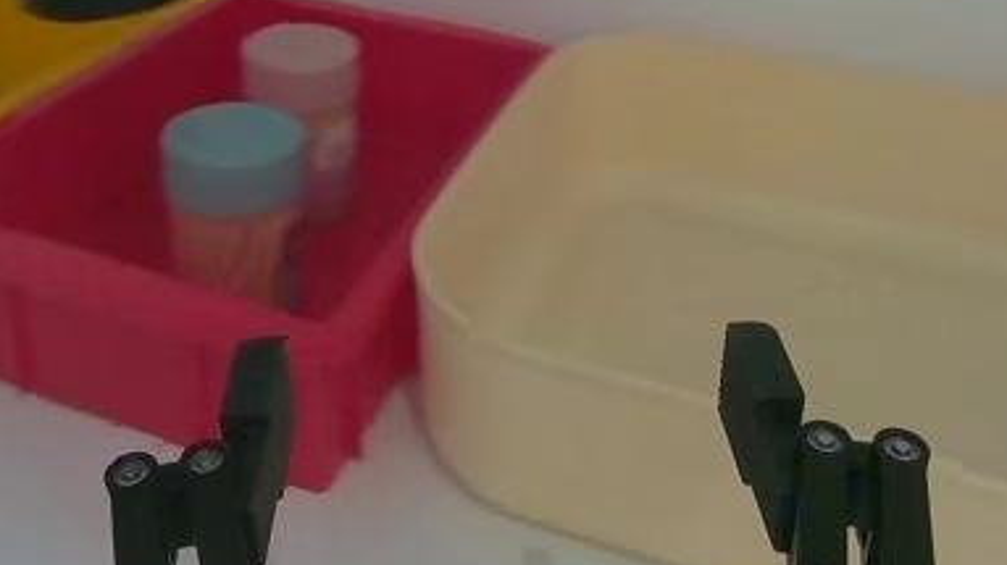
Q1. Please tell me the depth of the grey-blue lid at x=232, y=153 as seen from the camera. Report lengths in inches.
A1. 13.6 in

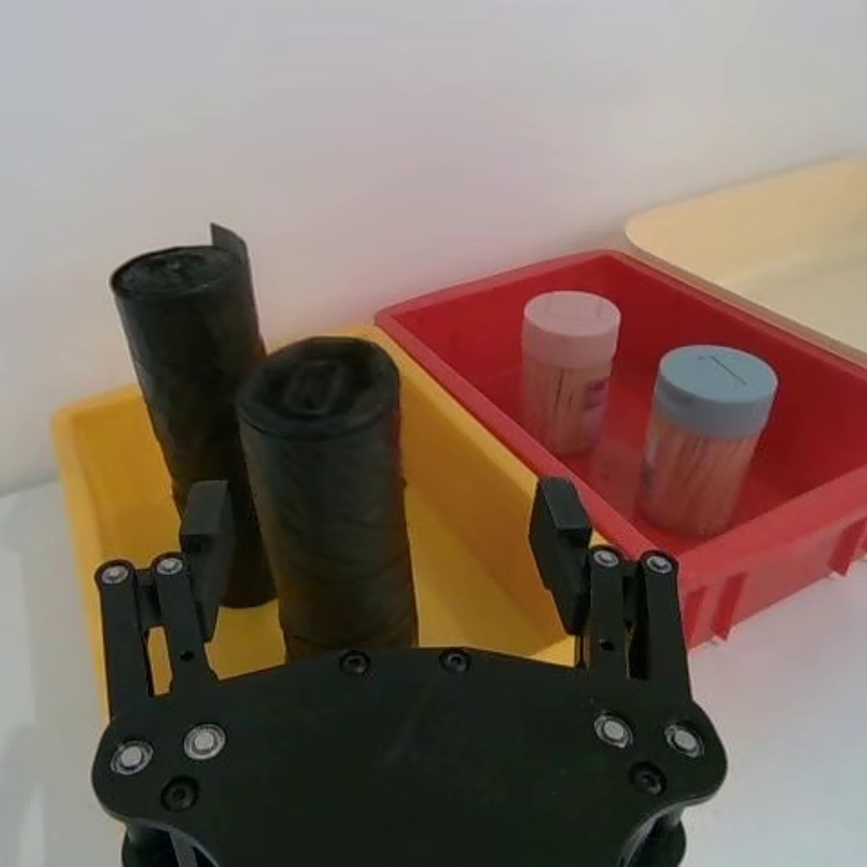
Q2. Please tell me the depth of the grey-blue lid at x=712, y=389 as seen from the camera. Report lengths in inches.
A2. 11.9 in

